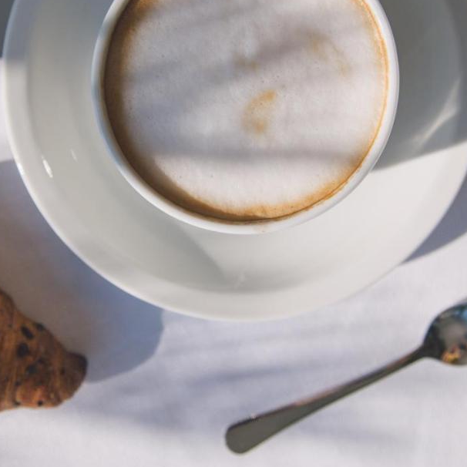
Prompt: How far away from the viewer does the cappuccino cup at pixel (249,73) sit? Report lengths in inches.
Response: It's roughly 11.0 inches from the lens.

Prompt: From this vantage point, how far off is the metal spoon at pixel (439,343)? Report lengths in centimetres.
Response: 32.8 centimetres.

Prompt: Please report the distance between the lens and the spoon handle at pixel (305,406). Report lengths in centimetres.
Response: About 32.7 centimetres.

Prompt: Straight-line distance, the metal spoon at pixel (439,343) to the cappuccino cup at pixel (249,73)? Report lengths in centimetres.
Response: Best guess: 12.2 centimetres.

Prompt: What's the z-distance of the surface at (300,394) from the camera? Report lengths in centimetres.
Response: I'd estimate 33.6 centimetres.

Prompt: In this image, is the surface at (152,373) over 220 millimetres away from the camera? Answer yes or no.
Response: Yes

